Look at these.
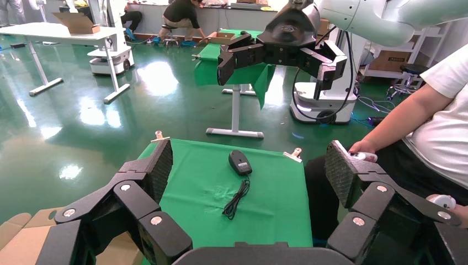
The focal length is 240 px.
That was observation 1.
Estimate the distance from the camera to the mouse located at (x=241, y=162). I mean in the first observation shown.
0.82m
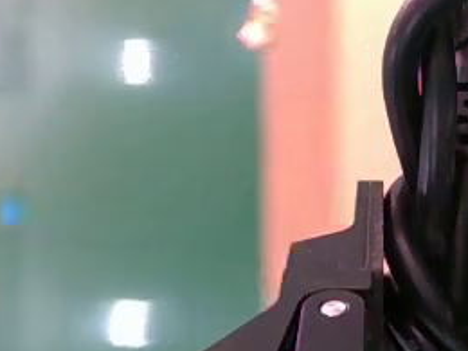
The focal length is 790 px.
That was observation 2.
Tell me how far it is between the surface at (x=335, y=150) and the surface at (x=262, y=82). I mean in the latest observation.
0.08m
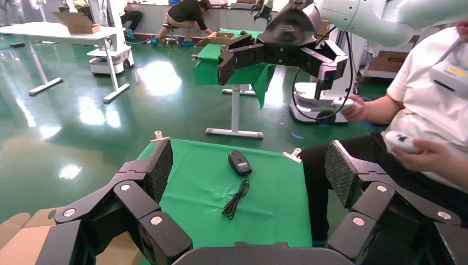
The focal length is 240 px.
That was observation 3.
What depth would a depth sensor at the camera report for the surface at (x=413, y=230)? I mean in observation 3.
0.09m
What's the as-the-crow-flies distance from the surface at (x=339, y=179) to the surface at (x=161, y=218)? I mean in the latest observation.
0.10m
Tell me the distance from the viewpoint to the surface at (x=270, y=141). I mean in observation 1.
1.99m
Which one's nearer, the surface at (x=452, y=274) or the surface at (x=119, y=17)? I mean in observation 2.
The surface at (x=452, y=274)
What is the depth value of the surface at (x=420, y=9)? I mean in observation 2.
0.14m
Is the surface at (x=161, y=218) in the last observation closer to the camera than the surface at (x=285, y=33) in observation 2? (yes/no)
Yes
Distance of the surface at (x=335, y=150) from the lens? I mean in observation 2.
0.46m
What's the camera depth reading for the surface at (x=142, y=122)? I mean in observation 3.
2.08m
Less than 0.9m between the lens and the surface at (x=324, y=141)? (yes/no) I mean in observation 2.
Yes
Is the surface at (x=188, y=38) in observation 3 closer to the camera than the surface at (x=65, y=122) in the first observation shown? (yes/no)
No
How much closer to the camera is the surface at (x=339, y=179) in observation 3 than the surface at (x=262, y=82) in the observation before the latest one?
0.38m
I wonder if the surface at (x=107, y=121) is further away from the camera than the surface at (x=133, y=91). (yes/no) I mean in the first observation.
No
